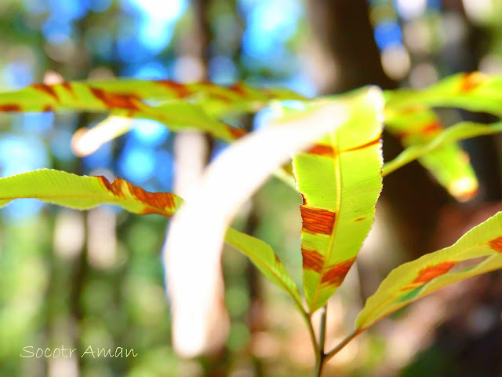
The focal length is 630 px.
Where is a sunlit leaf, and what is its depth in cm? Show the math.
Location: (228, 201)
Edge pixels: (174, 338), (327, 100)
Apparent size = √((327 − 174)² + (338 − 100)²) = 283 px
Physical size ≈ 7.1 cm
Depth = focal length × physical size / apparent size = 630 × 7.1 / 283 = 15.8 cm
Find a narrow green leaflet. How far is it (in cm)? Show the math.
Location: (340, 195)
Edge pixels: (311, 312), (365, 89)
Apparent size = √((365 − 311)² + (312 − 89)²) = 229 px
Physical size ≈ 7.4 cm
Depth = focal length × physical size / apparent size = 630 × 7.4 / 229 = 20.4 cm
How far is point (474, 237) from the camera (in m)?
0.22
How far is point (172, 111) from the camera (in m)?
0.28
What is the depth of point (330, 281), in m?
0.23
